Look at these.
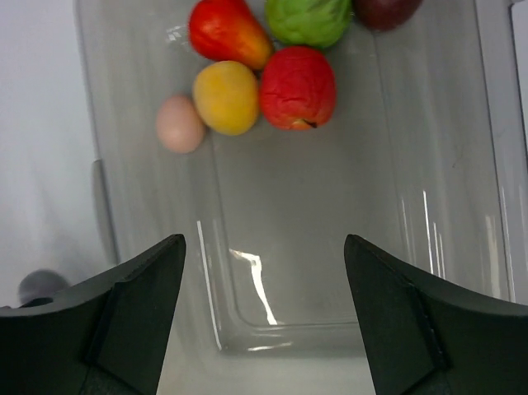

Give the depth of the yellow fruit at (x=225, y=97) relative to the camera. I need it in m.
0.271 metres
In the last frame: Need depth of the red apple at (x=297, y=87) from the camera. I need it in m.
0.255 metres
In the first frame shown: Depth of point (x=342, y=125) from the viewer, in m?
0.308 metres
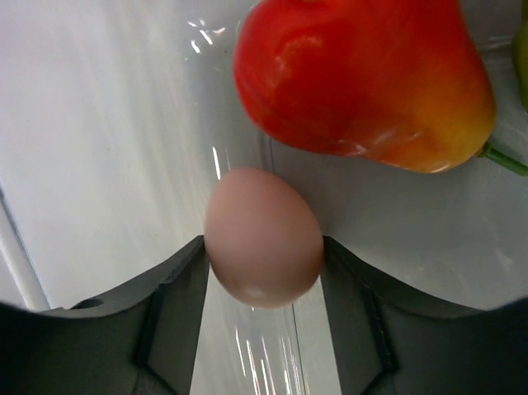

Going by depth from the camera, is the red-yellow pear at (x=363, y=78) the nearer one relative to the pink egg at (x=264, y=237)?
Yep
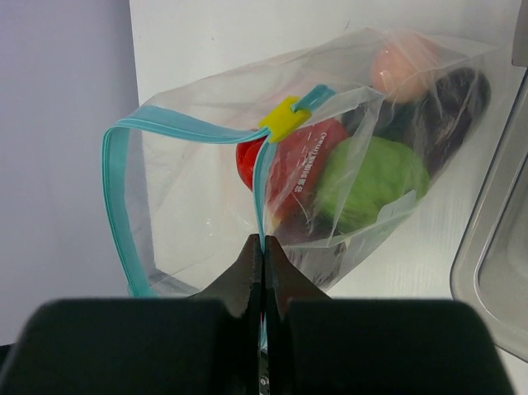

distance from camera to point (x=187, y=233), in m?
0.616 metres
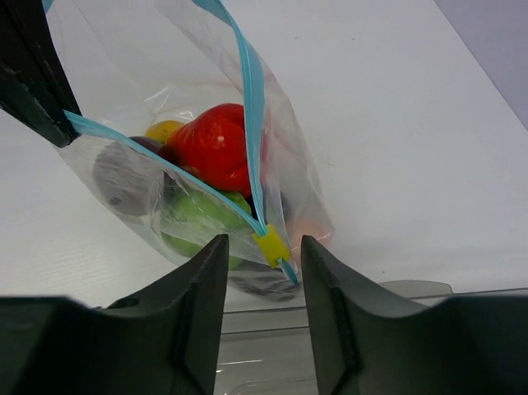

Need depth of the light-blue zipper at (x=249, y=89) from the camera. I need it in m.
0.132 metres
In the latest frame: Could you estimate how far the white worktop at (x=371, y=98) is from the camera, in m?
0.455 metres
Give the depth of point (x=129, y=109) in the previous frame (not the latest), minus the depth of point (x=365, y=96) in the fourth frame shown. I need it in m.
0.228 metres
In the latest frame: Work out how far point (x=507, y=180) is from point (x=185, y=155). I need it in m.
0.422 metres
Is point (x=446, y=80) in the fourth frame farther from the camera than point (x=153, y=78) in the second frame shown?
Yep
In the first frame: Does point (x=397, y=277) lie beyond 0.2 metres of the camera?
Nope
